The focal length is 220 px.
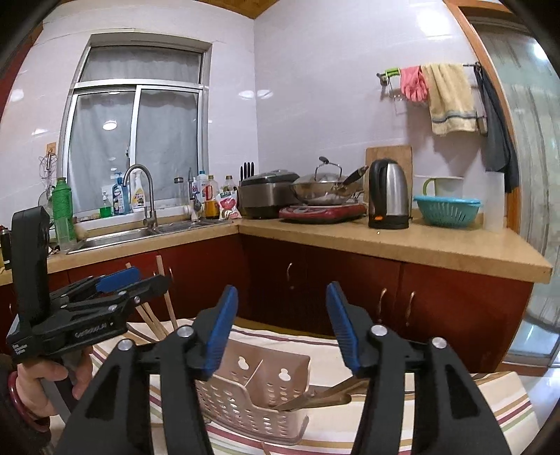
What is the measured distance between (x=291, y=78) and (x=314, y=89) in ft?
0.89

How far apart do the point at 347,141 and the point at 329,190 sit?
0.46 meters

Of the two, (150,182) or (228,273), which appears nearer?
(228,273)

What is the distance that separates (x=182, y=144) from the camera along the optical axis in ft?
4.58

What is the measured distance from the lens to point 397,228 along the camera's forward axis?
61.4 centimetres

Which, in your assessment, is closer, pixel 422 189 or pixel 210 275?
pixel 422 189

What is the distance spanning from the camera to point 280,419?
17.0cm

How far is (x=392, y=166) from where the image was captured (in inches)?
23.41

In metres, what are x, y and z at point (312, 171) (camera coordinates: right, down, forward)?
(0.194, -0.405, 1.306)

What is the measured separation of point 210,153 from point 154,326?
1422 mm

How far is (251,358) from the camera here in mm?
234

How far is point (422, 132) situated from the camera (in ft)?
2.50

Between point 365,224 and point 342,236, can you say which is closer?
point 342,236

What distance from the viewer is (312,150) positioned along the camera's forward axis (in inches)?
50.19

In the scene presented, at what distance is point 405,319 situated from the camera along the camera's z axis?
1.508ft

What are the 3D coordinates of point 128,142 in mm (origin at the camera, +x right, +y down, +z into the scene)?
(-1050, -638, 1095)

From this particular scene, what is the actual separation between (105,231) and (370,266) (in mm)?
1332
